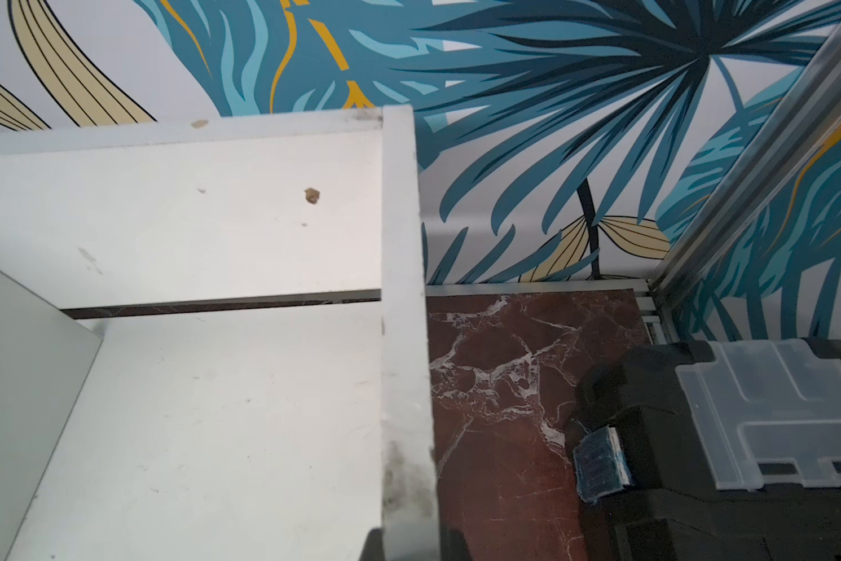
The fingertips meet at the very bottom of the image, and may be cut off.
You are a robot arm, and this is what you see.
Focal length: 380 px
**Question:** What's the straight-line gap from fingertip to the long black toolbox at pixel (765,526)? Answer in centimeters.
**Answer:** 25.4

